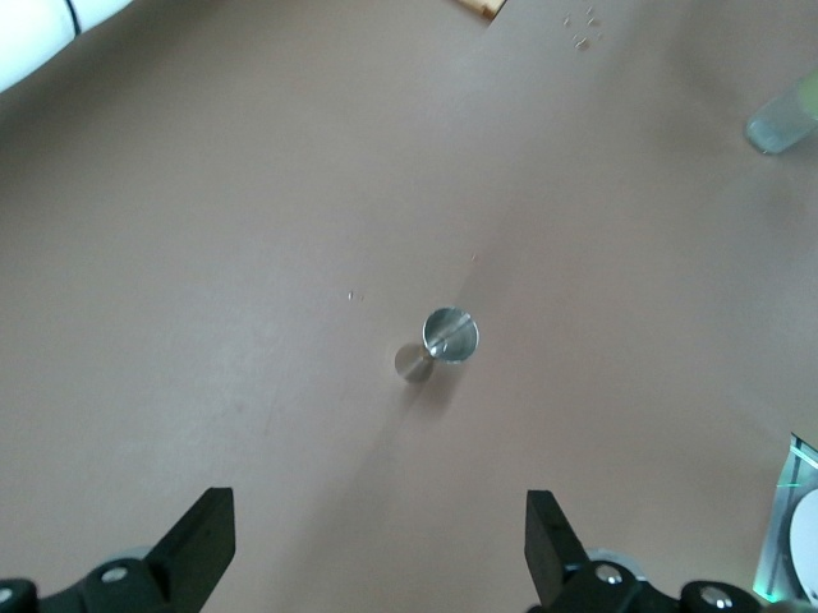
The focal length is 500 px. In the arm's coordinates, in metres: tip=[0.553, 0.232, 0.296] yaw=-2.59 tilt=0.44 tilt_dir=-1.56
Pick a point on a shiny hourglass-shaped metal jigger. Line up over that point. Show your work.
Shiny hourglass-shaped metal jigger: at (441, 342)
Going straight down, the gripper lands at: (324, 473)
Offset right in the picture ≈ 0.085 m
Offset up in the picture ≈ 0.103 m
Picture right, in the arm's axes = (cos(yaw), sin(yaw)) = (cos(-2.59), sin(-2.59)) = (-0.852, -0.524)
Picture up, in the arm's axes = (-sin(yaw), cos(yaw)) = (0.524, -0.852)
Move = offset right · picture right + offset up · picture up = 0.085 · (-0.852, -0.524) + 0.103 · (0.524, -0.852) = (-0.018, -0.132) m
Target = tip + move = (0.553, 0.232) + (-0.018, -0.132) = (0.535, 0.100) m
Distance to move = √((-0.018)² + (-0.132)²) = 0.133 m
Lined up before the move (within 0.02 m)? 0.133 ≥ 0.02, so no
